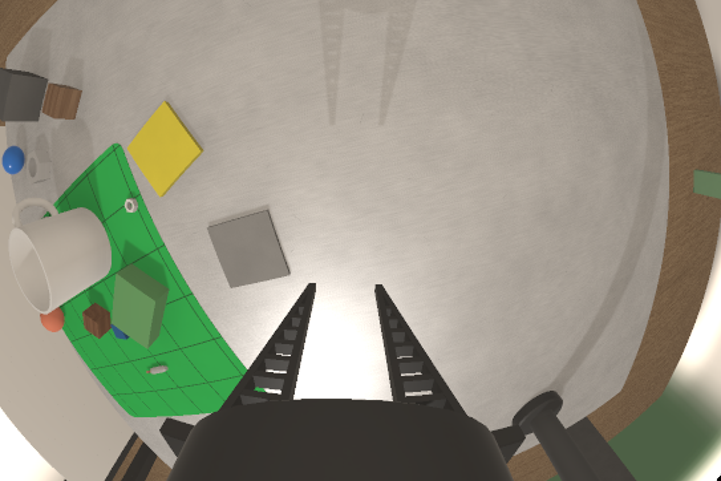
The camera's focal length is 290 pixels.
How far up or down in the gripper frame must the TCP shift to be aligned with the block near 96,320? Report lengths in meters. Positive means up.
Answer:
-0.107
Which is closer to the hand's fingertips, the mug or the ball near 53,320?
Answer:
mug
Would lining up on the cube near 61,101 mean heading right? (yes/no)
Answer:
no
